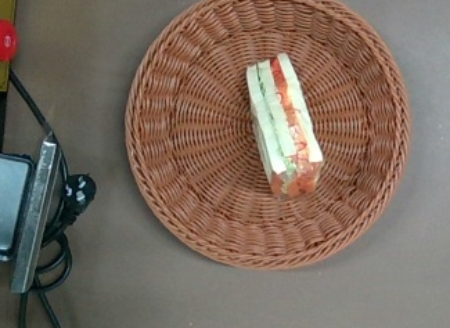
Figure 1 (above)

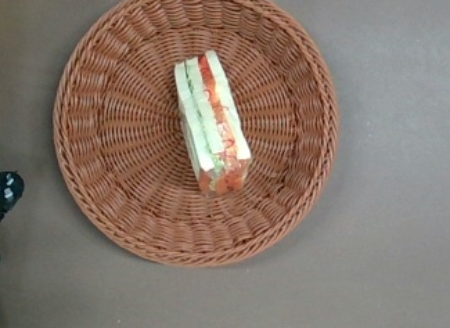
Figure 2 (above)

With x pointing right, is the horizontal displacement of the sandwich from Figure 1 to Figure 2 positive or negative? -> negative
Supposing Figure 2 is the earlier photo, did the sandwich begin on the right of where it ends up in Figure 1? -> no
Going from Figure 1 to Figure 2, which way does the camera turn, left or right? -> right
